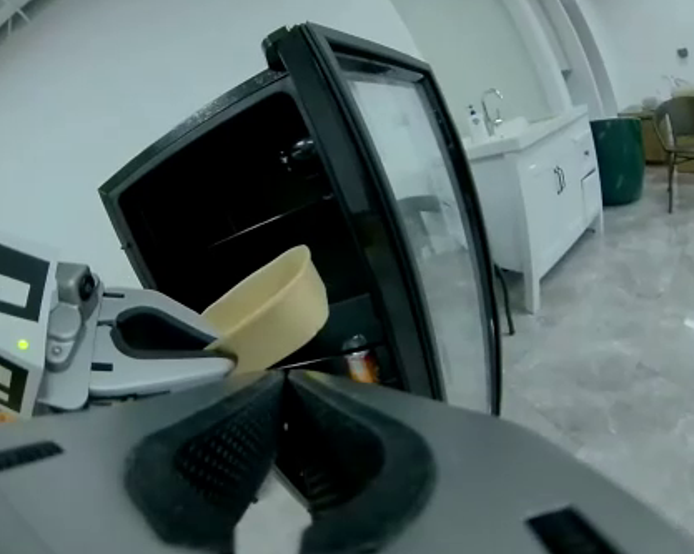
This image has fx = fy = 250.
The container seen at 273,305 and the surface at 205,340 sit about 62 mm from each other.
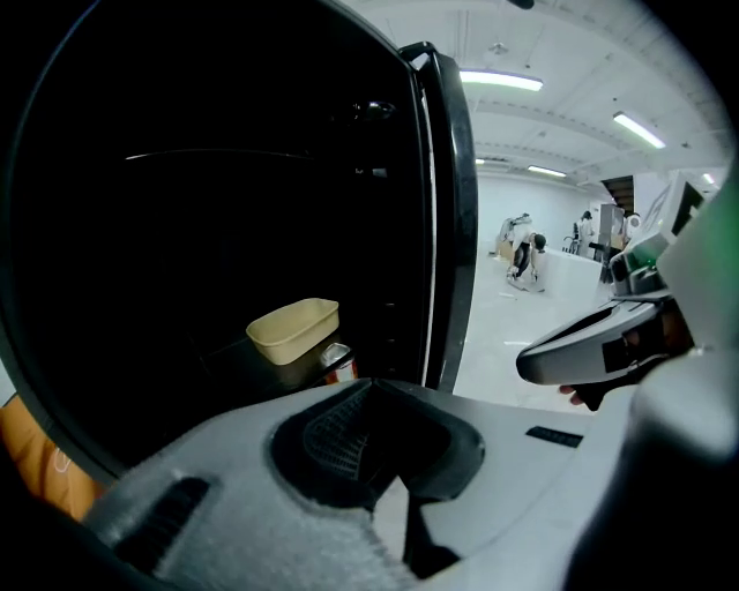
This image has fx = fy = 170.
The surface at 491,277 and the small can seen at 344,372 sit about 3115 mm from each other.
